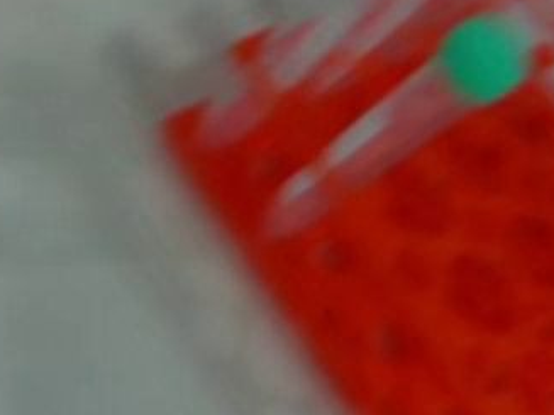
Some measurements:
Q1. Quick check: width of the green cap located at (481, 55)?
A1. 2.0 cm.

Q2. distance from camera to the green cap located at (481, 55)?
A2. 25.6 cm.

